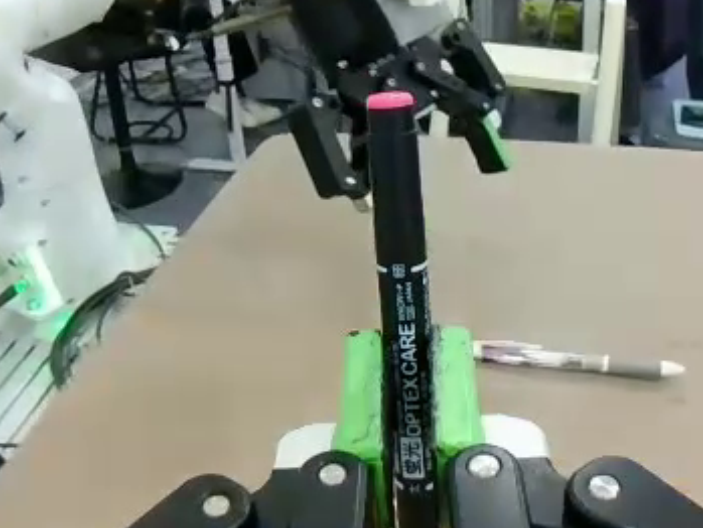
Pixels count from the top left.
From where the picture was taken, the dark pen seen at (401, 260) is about 123 millimetres away.
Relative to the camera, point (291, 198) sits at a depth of 682 millimetres.
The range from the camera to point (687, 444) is 390 millimetres.
